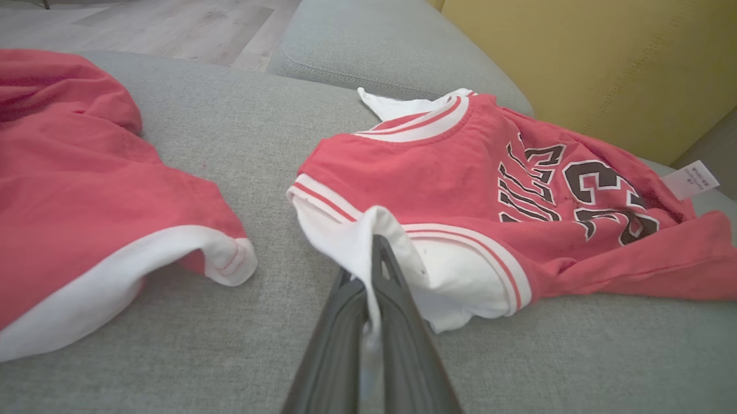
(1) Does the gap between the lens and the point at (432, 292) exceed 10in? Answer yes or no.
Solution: no
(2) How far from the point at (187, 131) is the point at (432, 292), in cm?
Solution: About 20.9cm.
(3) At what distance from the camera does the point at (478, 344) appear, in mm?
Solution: It's 147mm away.
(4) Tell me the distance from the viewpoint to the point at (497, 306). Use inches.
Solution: Somewhere near 5.5in.
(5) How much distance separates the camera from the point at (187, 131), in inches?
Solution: 8.2in from the camera.
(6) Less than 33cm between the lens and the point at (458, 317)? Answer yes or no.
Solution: yes
